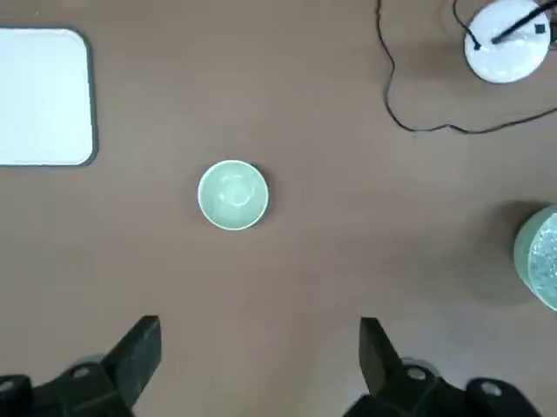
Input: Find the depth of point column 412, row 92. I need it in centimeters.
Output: About 60 cm
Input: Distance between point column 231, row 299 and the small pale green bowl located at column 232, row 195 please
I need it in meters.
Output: About 0.20 m
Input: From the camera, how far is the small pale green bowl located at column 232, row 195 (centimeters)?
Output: About 63 cm
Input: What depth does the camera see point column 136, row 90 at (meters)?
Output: About 0.61 m
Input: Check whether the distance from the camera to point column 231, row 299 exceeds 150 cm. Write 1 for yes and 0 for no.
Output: 0
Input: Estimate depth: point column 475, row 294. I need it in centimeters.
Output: About 65 cm
